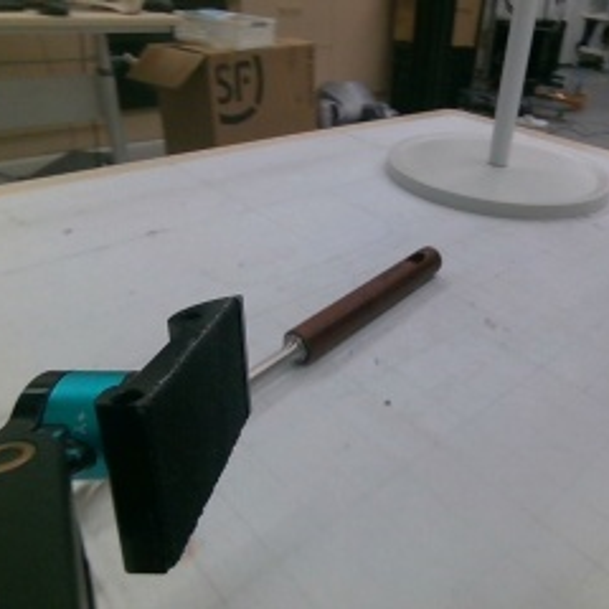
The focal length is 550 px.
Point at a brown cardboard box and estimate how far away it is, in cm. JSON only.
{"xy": [234, 95], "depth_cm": 176.1}
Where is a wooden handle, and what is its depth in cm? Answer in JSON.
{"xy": [361, 305], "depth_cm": 28.8}
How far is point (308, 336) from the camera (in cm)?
25.9
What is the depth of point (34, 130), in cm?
213.8
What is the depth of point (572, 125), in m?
3.224
